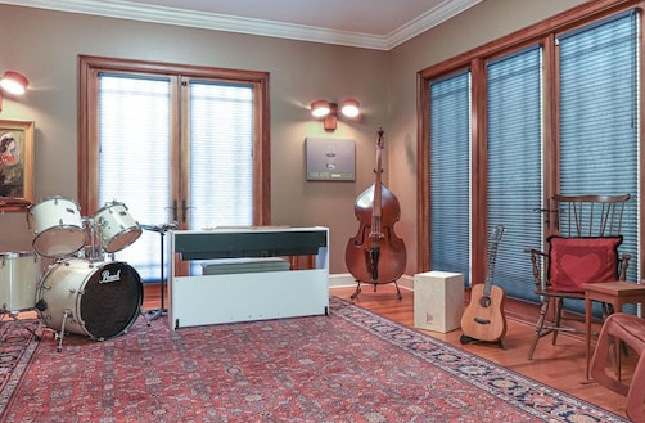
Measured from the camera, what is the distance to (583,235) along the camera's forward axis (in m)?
3.80

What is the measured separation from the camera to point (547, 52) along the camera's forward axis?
417 centimetres

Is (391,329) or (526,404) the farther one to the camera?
(391,329)

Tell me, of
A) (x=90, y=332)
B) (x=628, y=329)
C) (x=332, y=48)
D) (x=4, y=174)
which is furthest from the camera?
(x=332, y=48)

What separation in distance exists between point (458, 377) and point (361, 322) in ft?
4.81

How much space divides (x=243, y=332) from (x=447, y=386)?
1.74 m

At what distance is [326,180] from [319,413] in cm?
383

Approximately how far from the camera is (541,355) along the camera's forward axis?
3390 millimetres

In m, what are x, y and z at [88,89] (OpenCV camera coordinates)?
(-2.18, -1.14, 5.29)

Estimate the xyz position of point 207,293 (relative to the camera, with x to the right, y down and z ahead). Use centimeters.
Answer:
(-87, 63, 427)

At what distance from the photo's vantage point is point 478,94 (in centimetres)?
491

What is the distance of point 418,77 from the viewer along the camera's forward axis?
5784 mm

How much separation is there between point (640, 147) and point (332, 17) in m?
3.31

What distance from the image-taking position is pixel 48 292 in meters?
3.81

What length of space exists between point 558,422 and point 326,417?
992mm

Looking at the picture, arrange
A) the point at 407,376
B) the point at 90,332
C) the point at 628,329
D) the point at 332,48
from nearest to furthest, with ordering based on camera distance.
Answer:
the point at 628,329
the point at 407,376
the point at 90,332
the point at 332,48

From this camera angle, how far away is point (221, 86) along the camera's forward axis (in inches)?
228

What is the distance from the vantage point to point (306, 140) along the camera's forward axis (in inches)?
236

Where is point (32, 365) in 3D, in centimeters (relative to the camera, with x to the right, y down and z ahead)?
(-167, 89, 329)

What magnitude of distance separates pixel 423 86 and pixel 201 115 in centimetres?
231

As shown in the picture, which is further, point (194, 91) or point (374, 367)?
point (194, 91)

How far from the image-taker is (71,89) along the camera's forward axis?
5202 mm

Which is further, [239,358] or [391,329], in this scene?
[391,329]
